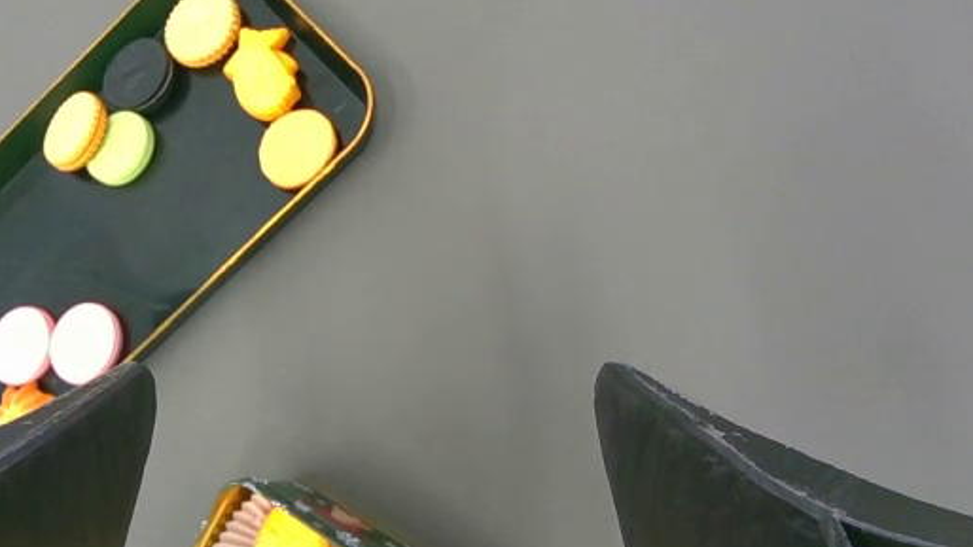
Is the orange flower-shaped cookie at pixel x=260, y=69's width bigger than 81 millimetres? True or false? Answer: false
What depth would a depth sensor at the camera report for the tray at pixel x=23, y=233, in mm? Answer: 452 millimetres
